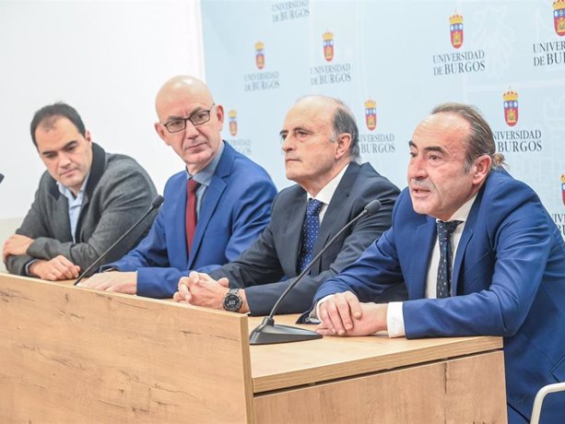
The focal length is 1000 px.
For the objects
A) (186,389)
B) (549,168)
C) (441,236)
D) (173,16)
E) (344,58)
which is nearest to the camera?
(186,389)

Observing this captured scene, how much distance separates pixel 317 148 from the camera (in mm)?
3651

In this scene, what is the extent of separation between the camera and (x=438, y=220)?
2964 mm

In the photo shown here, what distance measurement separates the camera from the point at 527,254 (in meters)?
2.66

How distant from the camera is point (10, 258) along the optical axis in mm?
4908

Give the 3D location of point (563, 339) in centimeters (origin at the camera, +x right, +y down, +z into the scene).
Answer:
(78, 35, 275)

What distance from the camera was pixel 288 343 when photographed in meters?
2.64

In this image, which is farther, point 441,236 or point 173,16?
point 173,16

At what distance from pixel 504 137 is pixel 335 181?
0.79 meters

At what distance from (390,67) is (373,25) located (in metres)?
0.23

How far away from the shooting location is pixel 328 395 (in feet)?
7.59

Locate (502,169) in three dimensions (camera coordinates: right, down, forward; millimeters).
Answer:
(654, -127, 2956)

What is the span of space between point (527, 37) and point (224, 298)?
159 cm

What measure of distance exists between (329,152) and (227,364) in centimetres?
158

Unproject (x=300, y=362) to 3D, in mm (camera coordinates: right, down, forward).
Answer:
(41, 355, 2348)

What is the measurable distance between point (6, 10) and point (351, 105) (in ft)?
9.24

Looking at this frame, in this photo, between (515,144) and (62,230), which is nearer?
(515,144)

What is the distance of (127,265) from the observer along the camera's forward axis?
4382 mm

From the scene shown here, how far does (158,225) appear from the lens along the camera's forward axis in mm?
4472

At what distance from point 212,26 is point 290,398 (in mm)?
3843

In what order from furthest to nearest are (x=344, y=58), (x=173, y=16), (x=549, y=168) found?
(x=173, y=16) > (x=344, y=58) > (x=549, y=168)

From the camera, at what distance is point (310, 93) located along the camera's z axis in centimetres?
505

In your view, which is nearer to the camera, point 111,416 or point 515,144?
point 111,416
